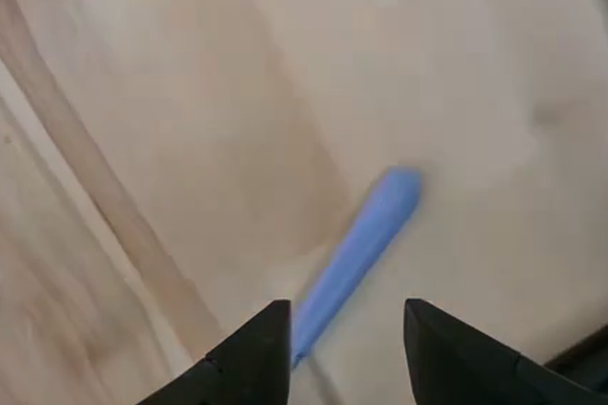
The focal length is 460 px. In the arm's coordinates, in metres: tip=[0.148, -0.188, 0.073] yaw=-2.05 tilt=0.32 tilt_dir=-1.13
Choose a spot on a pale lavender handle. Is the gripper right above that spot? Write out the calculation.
Pale lavender handle: at (360, 250)
Going straight down, the gripper lands at: (294, 267)
Offset right in the image ≈ 0.029 m
Offset up in the image ≈ 0.006 m
Image right, in the arm's axes = (cos(yaw), sin(yaw)) = (cos(-2.05), sin(-2.05)) = (-0.461, -0.887)
Image up, in the arm's axes = (-sin(yaw), cos(yaw)) = (0.887, -0.461)
Move = offset right × image right + offset up × image up = 0.029 × (-0.461, -0.887) + 0.006 × (0.887, -0.461) = (-0.008, -0.028) m
Target = tip + move = (0.148, -0.188) + (-0.008, -0.028) = (0.140, -0.216) m
Length of the move = √((-0.008)² + (-0.028)²) = 0.029 m
Lined up (within 0.02 m)? 0.029 ≥ 0.02, so no
